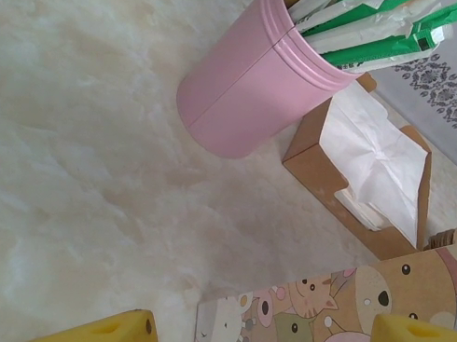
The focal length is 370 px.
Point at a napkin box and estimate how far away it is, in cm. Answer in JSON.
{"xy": [306, 159], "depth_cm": 41.6}
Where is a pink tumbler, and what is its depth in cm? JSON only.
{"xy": [262, 76], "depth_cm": 28.7}
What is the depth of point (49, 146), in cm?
27.6
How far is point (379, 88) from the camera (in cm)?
70.2
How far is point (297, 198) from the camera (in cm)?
43.5
